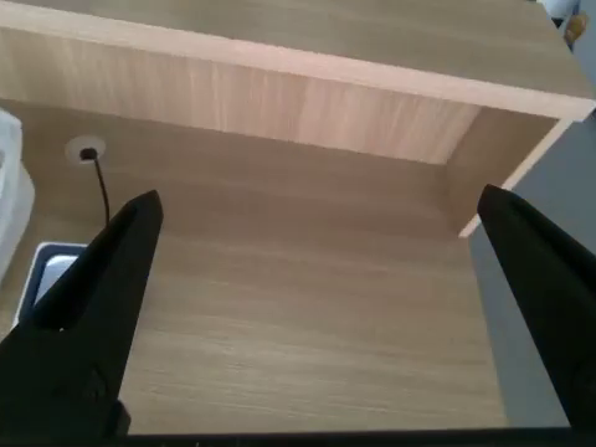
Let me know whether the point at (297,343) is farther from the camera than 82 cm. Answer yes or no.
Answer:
No.
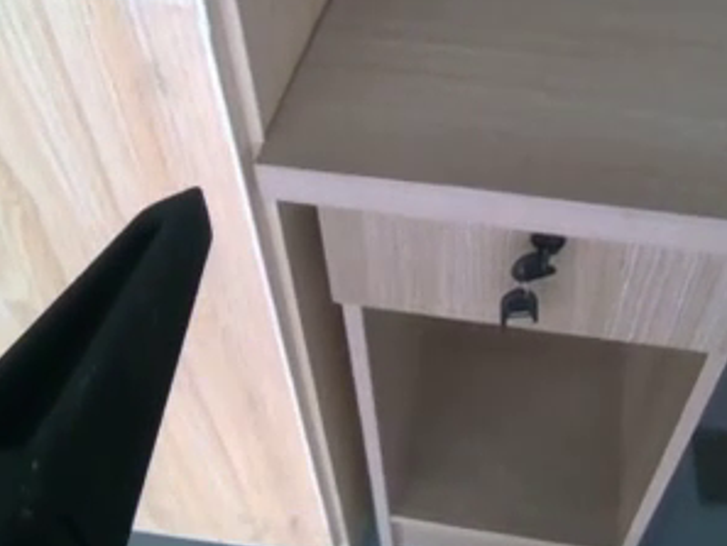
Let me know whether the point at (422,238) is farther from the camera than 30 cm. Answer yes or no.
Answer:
Yes.
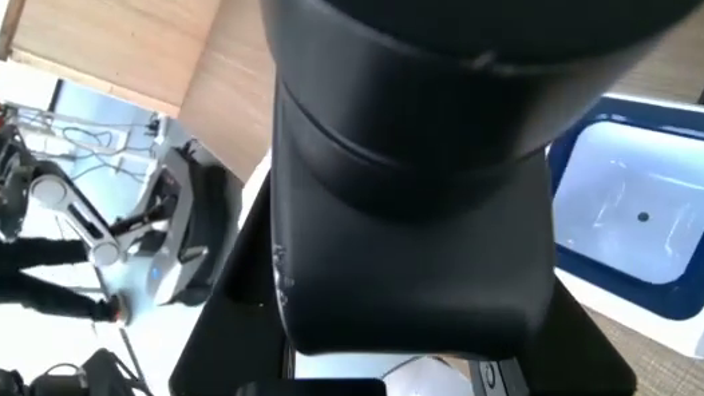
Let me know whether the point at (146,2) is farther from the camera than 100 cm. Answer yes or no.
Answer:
No.
